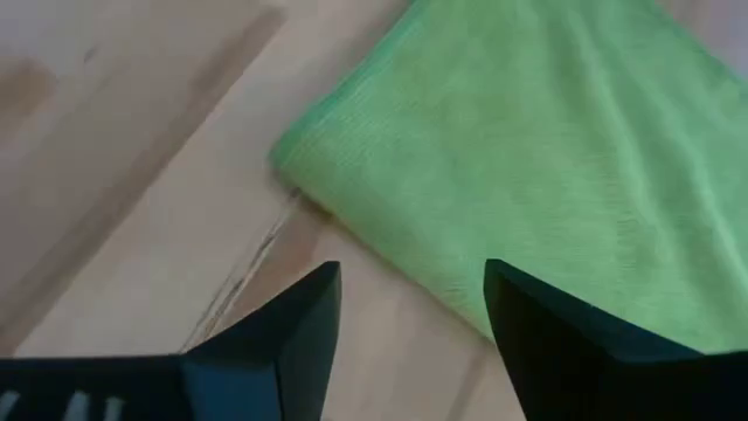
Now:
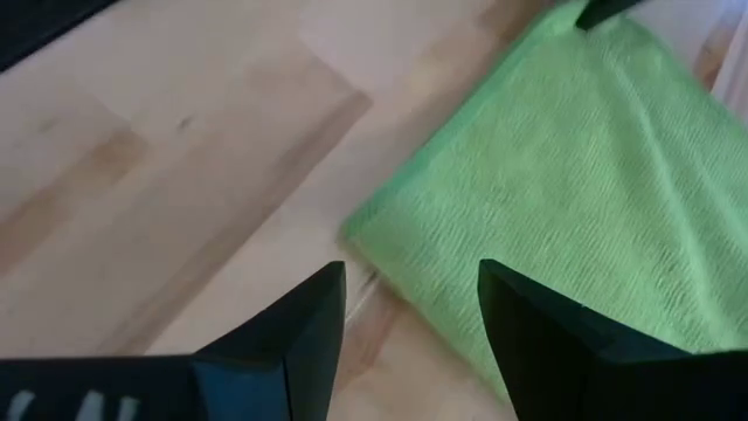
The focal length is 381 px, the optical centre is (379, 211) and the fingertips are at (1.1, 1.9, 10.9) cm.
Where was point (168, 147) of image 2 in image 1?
[74, 82]
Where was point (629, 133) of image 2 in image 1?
[564, 45]
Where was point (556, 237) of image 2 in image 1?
[495, 153]
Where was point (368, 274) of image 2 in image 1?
[289, 191]
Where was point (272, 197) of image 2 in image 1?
[186, 122]
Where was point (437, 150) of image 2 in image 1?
[364, 76]
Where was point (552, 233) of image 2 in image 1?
[490, 148]
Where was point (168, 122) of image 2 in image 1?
[72, 55]
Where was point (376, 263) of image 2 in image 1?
[305, 188]
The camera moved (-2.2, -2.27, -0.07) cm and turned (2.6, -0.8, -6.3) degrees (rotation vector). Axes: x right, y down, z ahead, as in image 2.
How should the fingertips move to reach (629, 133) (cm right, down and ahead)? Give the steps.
Same point in image 1: (564, 45)
Lens distortion: small
Corrected for the turn = (564, 45) rotated by (-2.6, 0.8, 6.3) degrees = (583, 85)
Shift in y = 85 - 133 = -48 px
Pixels from centre = 85 - 211 = -126 px
Depth = (focal length * move down - pixels from centre * move ahead) / shift = (381 * (-2.27) - (-126) * (-0.07)) / (-48) = (-864.87 - 8.82) / (-48) = -873.69 / (-48) = 18.2 cm
Right of the camera: about 12.1 cm
Down from the camera: about -3.8 cm
Offset = (right, down, depth) - fingertips = (12.1, -3.8, 18.2) - (1.1, 1.9, 10.9) = (11.0, -5.7, 7.3) cm
Between the fingers? no
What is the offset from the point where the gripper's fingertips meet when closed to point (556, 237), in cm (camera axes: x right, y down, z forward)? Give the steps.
Same point in image 1: (495, 153)
Lens distortion: small
Corrected for the turn = (495, 153) rotated by (-2.6, 0.8, 6.3) degrees = (505, 184)
Shift in y = 184 - 237 = -53 px
Pixels from centre = 184 - 211 = -27 px
Depth = (focal length * move down - pixels from centre * move ahead) / shift = (381 * (-2.27) - (-27) * (-0.07)) / (-53) = (-864.87 - 1.89) / (-53) = -866.76 / (-53) = 16.4 cm
Right of the camera = (x - centre x) * depth / focal length = (556 - 379) * 16.4 / 381 = 7.6 cm
Down from the camera = (y - centre y) * depth / focal length = (237 - 211) * 16.4 / 381 = 1.1 cm
Offset = (right, down, depth) - fingertips = (7.6, 1.1, 16.4) - (1.1, 1.9, 10.9) = (6.5, -0.8, 5.5) cm
Between the fingers? no
